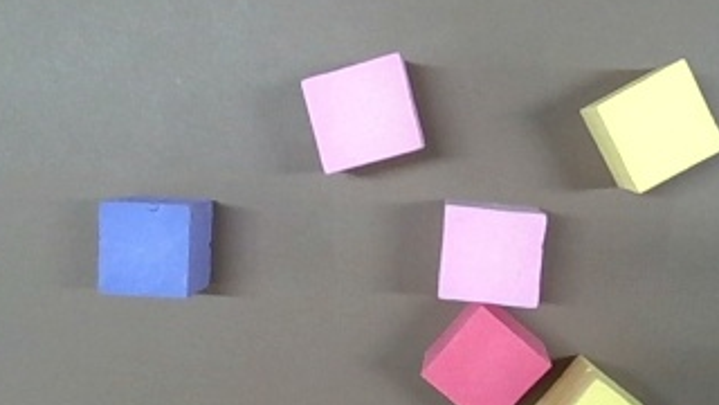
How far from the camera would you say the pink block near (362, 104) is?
53.3 cm, roughly.
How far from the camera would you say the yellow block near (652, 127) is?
52.5 cm or so.
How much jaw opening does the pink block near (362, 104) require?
Maybe 6.3 cm.
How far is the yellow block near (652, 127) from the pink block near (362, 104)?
Looks like 17.6 cm.
